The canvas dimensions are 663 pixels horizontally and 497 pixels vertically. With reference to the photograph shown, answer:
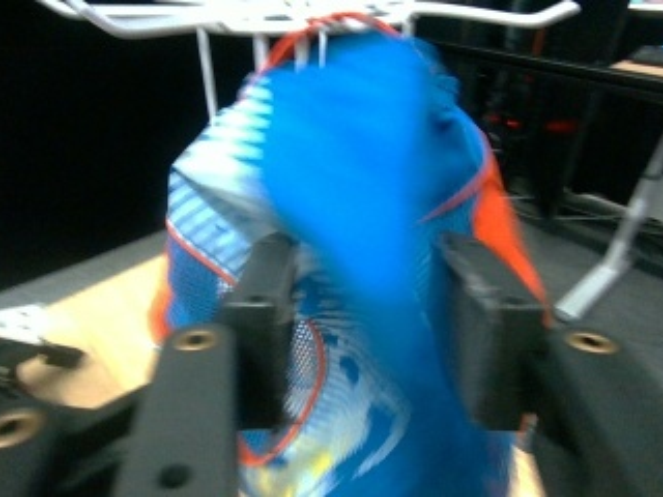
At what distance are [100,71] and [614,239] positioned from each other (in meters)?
1.978

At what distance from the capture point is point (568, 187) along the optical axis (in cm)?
218.2

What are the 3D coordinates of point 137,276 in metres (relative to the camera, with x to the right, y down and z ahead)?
(-0.298, 0.043, 0.684)

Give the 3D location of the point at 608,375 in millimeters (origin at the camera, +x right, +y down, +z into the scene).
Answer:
(38, 18, 63)

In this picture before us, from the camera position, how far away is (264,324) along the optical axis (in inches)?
3.00

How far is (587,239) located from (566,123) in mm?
507

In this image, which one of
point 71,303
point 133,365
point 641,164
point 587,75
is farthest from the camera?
point 641,164

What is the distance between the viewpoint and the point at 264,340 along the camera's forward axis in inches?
3.04

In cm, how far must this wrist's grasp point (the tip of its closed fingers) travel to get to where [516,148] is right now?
233.3

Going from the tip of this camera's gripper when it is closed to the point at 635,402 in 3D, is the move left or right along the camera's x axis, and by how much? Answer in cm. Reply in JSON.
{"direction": "right", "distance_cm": 3.3}

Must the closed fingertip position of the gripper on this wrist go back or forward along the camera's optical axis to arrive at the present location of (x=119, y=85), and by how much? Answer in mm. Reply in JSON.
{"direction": "forward", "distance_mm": 1145}

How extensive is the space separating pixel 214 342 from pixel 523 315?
0.050 m

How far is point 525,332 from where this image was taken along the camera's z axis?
0.075 meters

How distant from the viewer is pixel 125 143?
4.392 ft

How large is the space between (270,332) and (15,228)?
59.26 inches

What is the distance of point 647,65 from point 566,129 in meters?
0.795

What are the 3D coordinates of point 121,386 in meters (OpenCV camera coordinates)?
(-0.246, 0.161, 0.519)

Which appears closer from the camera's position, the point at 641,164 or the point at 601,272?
the point at 601,272

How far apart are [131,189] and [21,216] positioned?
12.23 inches

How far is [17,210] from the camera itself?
4.115 feet

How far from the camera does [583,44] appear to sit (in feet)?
5.899

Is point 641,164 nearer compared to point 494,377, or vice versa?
point 494,377

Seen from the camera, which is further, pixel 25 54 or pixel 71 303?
pixel 25 54

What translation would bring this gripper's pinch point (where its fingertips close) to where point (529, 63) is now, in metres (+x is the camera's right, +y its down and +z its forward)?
(0.486, -0.468, 1.014)

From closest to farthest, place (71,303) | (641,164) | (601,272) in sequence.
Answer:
1. (71,303)
2. (601,272)
3. (641,164)

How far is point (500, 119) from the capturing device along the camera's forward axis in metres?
2.245

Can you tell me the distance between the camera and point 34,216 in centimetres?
128.8
